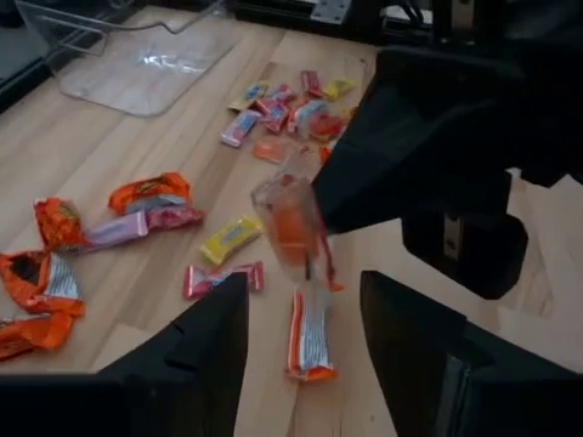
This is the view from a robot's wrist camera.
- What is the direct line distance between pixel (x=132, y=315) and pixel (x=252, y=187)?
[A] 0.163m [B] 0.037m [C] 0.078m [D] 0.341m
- [A] 0.163m
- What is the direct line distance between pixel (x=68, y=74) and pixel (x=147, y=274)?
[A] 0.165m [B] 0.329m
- [B] 0.329m
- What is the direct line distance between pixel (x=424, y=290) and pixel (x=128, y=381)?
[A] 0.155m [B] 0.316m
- [B] 0.316m
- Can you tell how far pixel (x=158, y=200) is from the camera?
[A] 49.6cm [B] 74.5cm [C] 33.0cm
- [C] 33.0cm
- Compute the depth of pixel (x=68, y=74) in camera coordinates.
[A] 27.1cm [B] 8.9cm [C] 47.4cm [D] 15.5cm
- [C] 47.4cm
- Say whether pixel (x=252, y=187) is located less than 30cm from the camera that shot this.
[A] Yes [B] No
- [B] No
